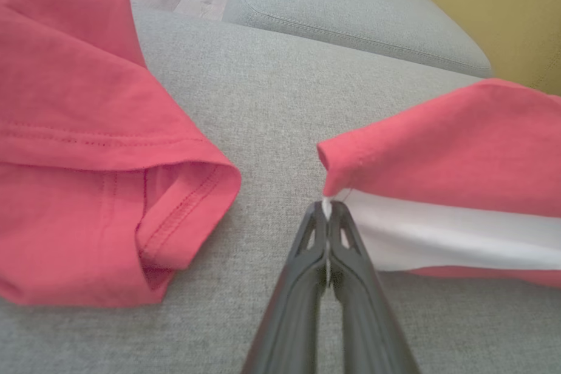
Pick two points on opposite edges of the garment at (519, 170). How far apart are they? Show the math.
Physical size ≈ 10.1 cm
Edges: (506, 277), (530, 89)
Apparent size = √((530 - 506)² + (277 - 89)²) = 190 px
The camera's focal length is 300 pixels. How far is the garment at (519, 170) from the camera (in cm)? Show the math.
Depth = focal length × physical size / apparent size = 300 × 10.1 / 190 = 15.9 cm
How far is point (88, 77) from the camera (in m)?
0.136
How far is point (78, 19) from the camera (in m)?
0.150
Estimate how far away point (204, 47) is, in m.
0.260
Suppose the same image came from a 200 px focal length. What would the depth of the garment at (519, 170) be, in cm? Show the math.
Depth = focal length × physical size / apparent size = 200 × 10.1 / 190 = 10.6 cm
